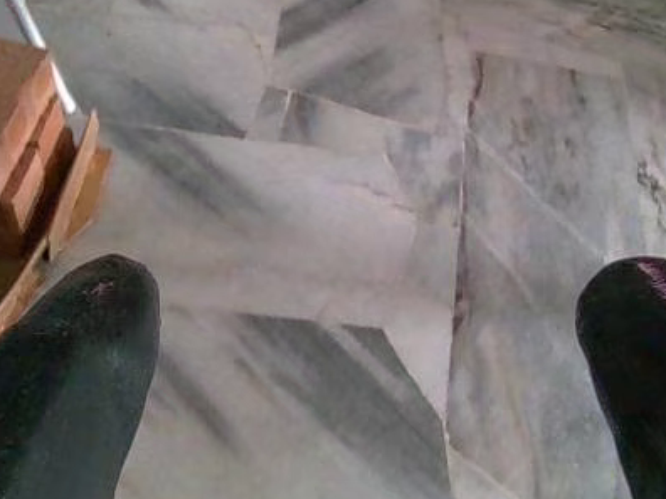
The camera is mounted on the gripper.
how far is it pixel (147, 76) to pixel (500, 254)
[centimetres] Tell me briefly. The actual distance between pixel (147, 76) and pixel (500, 254) is close to 64.5 cm.
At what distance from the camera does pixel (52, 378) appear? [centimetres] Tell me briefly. Pixel (52, 378) has a depth from the camera of 6.8 cm.
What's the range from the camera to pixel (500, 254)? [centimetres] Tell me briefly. From the lens, pixel (500, 254) is about 105.0 cm away.
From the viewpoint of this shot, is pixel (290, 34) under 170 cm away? Yes
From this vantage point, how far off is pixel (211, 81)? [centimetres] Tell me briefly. Pixel (211, 81) sits 116.7 cm from the camera.
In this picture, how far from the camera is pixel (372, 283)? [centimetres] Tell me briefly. Along the camera's viewing axis, pixel (372, 283) is 98.1 cm out.
